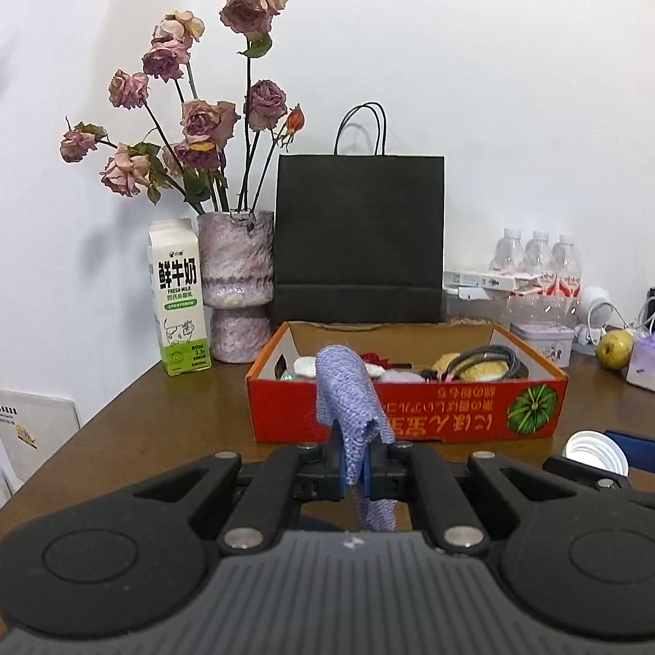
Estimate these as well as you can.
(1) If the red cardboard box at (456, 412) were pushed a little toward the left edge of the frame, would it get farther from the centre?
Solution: no
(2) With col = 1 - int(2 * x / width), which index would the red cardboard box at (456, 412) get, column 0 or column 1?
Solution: column 0
